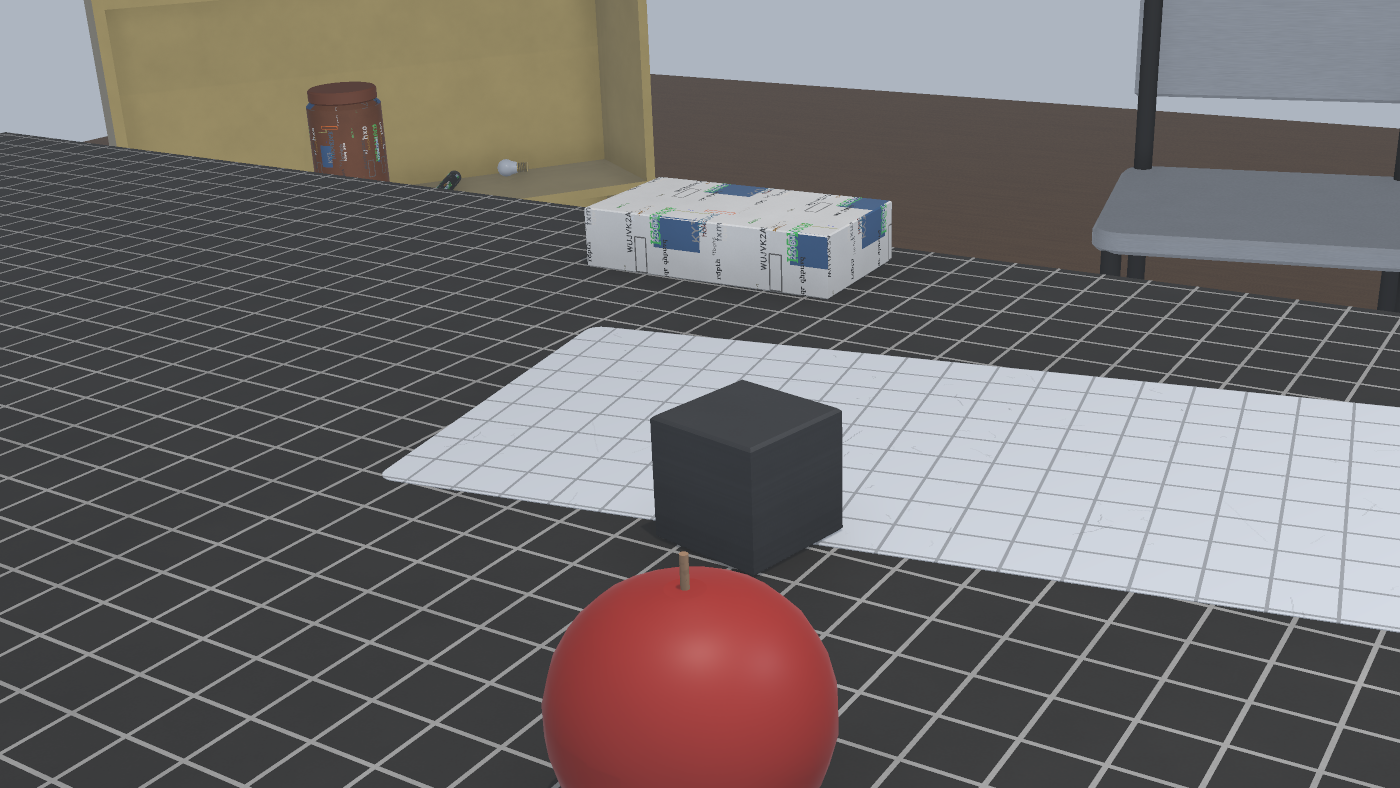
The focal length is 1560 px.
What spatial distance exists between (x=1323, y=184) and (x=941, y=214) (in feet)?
5.651

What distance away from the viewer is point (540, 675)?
51.1cm

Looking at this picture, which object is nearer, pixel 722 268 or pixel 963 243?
pixel 722 268

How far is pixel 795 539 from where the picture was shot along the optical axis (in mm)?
581

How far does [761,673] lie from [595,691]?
0.138 ft

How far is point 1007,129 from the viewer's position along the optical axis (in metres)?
4.957

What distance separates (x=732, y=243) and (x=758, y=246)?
0.017 meters

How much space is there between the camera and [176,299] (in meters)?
0.919

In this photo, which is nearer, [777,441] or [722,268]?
[777,441]

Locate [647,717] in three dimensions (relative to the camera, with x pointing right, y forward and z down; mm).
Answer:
(-13, 384, 80)

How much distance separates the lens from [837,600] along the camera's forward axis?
55.1cm

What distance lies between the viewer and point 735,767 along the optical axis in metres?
0.384

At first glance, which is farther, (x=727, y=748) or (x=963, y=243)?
(x=963, y=243)

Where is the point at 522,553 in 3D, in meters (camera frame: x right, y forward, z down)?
(-0.068, 0.594, 0.061)

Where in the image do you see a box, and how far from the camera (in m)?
(741,235), 0.887 m

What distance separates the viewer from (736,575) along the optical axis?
421 millimetres

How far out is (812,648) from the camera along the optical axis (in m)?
0.407

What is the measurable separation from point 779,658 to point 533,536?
0.229 metres
